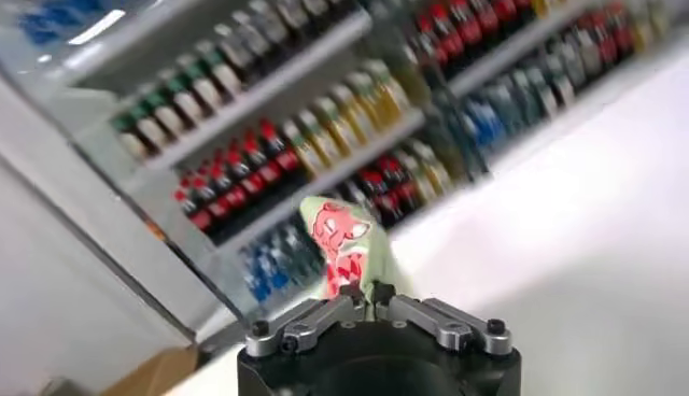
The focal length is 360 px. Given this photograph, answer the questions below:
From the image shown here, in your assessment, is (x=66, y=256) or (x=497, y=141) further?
(x=66, y=256)

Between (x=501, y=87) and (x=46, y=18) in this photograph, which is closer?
(x=46, y=18)

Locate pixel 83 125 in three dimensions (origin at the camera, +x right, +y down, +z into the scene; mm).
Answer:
(-791, -237, 1064)

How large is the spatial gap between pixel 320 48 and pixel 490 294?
0.94 meters

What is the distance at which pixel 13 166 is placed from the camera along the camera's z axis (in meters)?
1.54

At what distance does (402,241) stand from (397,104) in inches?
30.38

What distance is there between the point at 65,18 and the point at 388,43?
36.97 inches

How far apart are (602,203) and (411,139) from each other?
106.6 cm

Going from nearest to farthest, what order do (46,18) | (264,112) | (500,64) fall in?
(46,18), (500,64), (264,112)

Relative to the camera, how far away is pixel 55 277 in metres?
1.72

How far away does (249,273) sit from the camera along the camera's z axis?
52.78 inches

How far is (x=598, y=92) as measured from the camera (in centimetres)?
129.7

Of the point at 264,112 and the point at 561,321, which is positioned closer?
the point at 561,321

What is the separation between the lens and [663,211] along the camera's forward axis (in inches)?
14.29

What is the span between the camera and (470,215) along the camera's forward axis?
1.719 ft

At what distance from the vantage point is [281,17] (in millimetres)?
1097

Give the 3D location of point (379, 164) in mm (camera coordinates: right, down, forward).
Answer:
(131, -150, 1341)

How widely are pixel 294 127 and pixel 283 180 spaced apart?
18.3 cm

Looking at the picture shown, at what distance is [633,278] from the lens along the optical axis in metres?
0.33

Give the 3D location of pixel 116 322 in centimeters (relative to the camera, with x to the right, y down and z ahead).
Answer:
(-121.2, 62.9, 187.1)

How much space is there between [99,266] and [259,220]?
1098 millimetres

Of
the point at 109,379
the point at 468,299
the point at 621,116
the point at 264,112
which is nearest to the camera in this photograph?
the point at 468,299

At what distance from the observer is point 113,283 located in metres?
1.79
